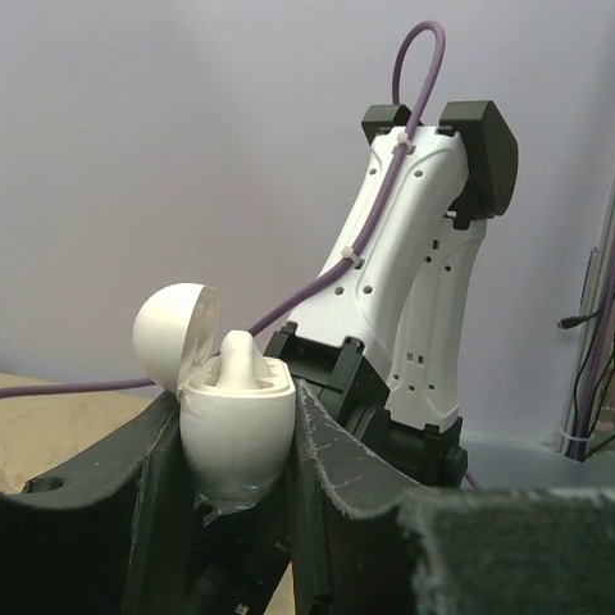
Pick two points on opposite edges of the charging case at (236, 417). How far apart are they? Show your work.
Physical span ≈ 5.6 cm
Endpoints: (178, 285), (269, 489)
Apparent span = √((269 - 178)² + (489 - 285)²) = 223 px
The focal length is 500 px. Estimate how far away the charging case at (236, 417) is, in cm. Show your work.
Depth = focal length · physical span / apparent span = 500 · 5.6 / 223 = 12.6 cm
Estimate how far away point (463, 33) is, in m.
0.668
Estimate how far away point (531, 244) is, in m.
0.707
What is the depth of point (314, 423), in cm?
10.7
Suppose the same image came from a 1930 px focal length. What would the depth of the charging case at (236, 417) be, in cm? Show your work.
Depth = focal length · physical span / apparent span = 1930 · 5.6 / 223 = 48.5 cm
